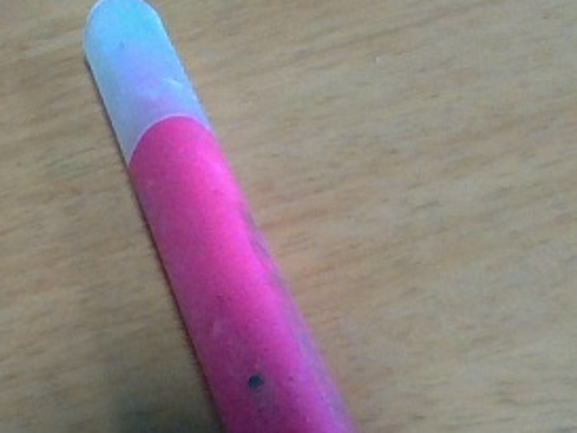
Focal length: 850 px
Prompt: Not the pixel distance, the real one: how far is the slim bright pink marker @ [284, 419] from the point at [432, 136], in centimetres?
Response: approximately 6.3 cm

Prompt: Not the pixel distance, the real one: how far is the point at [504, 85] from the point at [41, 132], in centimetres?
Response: approximately 8.2 cm

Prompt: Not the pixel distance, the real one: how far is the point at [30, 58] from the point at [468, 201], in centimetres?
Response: approximately 9.1 cm

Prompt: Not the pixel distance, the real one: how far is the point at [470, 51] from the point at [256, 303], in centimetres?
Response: approximately 7.0 cm

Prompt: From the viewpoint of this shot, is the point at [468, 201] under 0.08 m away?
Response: nope

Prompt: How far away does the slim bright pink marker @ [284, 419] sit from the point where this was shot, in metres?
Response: approximately 0.102 m

